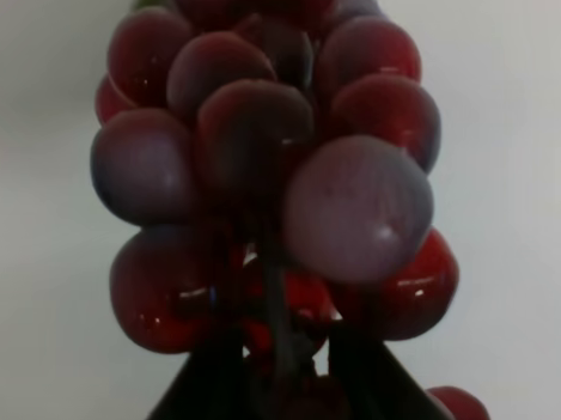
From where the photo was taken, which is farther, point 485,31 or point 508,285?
point 508,285

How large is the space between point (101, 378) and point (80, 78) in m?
0.139

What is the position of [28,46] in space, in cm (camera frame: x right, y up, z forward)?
(-9.9, 6.5, 28.7)

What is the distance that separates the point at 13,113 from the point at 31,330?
99mm

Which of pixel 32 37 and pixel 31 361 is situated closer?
pixel 32 37

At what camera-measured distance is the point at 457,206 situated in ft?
1.043

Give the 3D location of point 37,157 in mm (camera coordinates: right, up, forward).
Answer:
(-101, 22, 302)

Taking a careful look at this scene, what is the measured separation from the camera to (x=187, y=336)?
0.109m

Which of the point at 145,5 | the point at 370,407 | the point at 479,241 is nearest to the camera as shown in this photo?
the point at 370,407

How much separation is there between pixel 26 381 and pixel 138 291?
0.256 m

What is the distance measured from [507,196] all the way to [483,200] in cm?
1.0

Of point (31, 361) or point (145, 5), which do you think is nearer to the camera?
point (145, 5)

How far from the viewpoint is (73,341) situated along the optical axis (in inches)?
13.03

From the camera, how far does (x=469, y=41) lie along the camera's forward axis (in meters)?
0.294

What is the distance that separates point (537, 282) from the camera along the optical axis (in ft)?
1.088

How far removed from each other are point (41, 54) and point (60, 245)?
0.082 metres

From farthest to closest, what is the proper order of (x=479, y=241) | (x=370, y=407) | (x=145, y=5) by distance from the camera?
1. (x=479, y=241)
2. (x=145, y=5)
3. (x=370, y=407)

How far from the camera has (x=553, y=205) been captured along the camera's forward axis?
1.049ft

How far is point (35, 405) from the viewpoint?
13.40 inches

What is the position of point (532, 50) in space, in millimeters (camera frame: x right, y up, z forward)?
(101, 64, 297)

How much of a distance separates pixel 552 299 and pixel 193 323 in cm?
26.5

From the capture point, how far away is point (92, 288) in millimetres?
323

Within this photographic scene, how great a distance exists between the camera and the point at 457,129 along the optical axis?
0.306m
